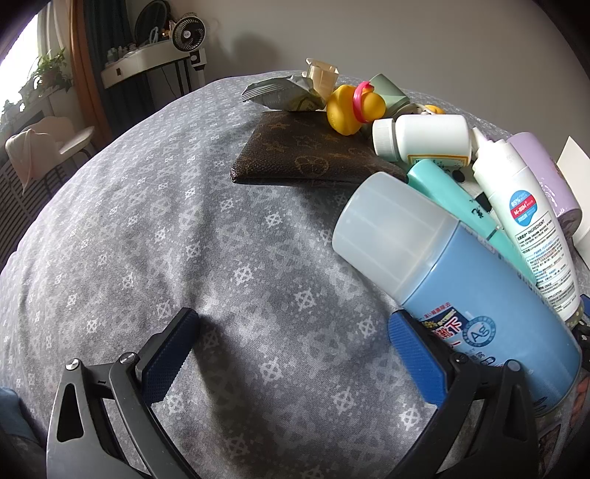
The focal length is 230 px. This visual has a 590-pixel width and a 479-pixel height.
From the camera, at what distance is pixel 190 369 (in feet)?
0.33

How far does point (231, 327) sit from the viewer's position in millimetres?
116

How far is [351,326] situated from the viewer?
11.3cm

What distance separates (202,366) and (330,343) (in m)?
0.07

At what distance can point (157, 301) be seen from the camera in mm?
125

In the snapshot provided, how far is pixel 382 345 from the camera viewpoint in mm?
107

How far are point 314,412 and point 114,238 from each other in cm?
20.3

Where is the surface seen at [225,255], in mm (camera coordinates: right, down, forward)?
(-45, 7, 143)

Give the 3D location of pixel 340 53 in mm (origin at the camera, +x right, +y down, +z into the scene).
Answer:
(196, -822, 691)

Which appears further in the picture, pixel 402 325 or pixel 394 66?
pixel 394 66

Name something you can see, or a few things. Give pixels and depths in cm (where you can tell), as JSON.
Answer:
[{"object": "blue spray can", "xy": [461, 295]}, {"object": "blown-out window", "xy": [22, 66]}, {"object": "patterned cloth", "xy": [184, 228], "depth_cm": 15.5}]

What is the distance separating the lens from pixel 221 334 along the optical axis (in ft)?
0.38

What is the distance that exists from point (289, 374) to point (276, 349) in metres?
0.01

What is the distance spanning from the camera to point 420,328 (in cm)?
8.5

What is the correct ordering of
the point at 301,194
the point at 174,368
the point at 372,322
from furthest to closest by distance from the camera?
the point at 301,194
the point at 372,322
the point at 174,368

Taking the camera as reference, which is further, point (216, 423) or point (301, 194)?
point (301, 194)

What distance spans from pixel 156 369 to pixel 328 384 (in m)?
0.08

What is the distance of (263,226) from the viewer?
15.4 cm
